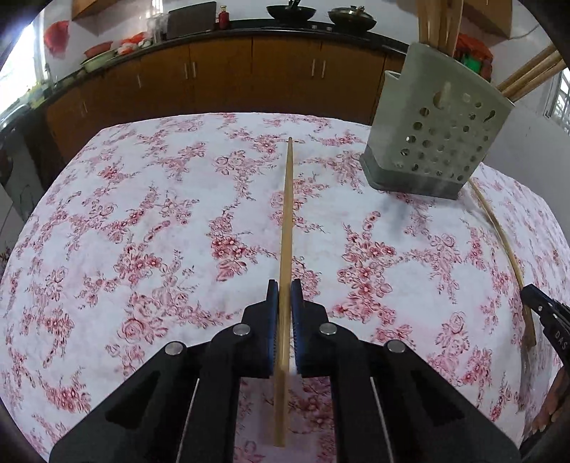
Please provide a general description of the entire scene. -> A black gripper is positioned over a table covered with a white cloth bearing a reddish floral print, with a long wooden stick between its fingers. A grey perforated holder containing wooden utensils stands on the table, and another wooden stick is visible to the right. Brown cabinets and a dark countertop with cookware are in the background.
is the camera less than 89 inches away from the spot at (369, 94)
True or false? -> true
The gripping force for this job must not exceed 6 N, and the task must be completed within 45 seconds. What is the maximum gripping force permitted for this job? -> 6 N
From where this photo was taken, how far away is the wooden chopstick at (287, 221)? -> about 6.0 inches
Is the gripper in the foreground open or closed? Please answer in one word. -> Closed
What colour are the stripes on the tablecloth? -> It has a reddish floral pattern, not stripes.
